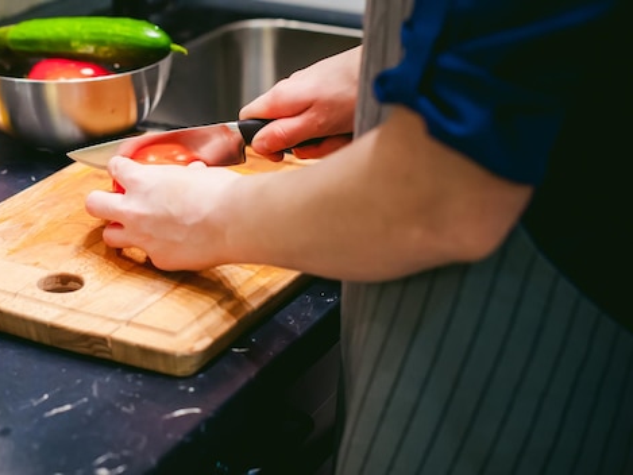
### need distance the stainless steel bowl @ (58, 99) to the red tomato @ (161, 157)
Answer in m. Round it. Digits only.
0.2

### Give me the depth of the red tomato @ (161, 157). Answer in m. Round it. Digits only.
1.6

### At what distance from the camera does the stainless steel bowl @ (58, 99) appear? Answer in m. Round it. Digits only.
1.7

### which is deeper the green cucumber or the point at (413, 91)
green cucumber

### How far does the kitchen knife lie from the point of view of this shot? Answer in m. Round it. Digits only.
1.6

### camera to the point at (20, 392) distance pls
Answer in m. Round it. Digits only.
1.3

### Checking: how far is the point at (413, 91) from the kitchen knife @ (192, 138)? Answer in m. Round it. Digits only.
0.5

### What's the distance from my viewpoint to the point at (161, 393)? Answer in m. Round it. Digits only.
1.3

